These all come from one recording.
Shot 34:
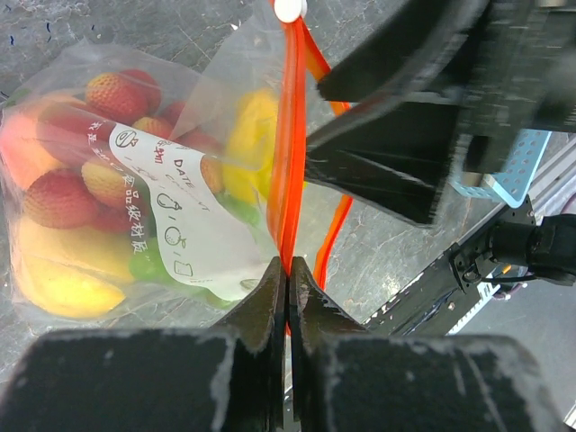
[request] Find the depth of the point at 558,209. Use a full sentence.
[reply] Along the camera's viewing axis, the point at 558,209 is 0.632 meters out.
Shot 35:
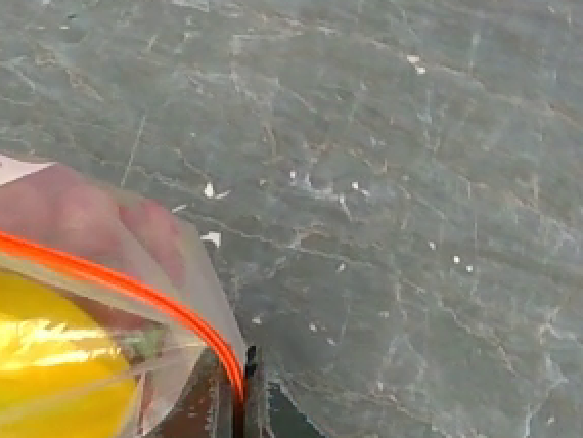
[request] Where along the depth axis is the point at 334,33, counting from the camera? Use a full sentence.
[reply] The picture puts the point at 334,33 at a depth of 0.429 meters.
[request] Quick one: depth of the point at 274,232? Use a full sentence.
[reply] Along the camera's viewing axis, the point at 274,232 is 0.388 meters out.
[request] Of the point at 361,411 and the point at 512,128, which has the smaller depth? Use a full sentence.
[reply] Between the point at 361,411 and the point at 512,128, the one closer to the camera is the point at 361,411.
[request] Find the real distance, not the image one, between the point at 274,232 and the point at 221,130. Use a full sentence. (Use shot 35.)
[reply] A straight line from the point at 274,232 to the point at 221,130 would be 0.061 meters long.
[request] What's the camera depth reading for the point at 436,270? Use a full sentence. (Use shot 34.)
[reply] Looking through the camera, the point at 436,270 is about 0.499 meters away.
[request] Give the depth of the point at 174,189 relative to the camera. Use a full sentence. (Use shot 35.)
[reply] Measured from the camera, the point at 174,189 is 0.394 meters away.
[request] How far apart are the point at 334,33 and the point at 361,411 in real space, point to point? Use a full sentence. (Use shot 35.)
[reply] The distance of the point at 334,33 from the point at 361,411 is about 0.198 meters.
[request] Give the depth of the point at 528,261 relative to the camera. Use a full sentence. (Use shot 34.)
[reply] Relative to the camera, the point at 528,261 sits at a depth of 0.474 meters.
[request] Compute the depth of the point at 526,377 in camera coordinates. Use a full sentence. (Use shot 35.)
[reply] The camera sees the point at 526,377 at a depth of 0.369 meters.
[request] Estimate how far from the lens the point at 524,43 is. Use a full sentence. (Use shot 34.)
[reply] Measured from the camera, the point at 524,43 is 0.104 meters away.
